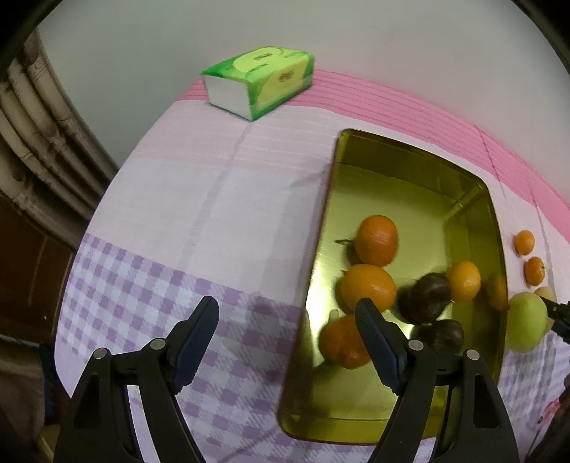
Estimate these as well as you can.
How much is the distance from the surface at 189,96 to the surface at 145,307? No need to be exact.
33 cm.
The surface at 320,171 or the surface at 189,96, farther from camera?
The surface at 189,96.
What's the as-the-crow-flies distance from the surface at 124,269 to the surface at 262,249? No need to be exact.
14 cm.
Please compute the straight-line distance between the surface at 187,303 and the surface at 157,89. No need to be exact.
56 cm.
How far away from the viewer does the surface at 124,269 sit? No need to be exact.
17 cm.
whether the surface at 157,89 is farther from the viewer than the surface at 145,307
Yep.
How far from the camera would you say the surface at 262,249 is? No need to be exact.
18 cm.
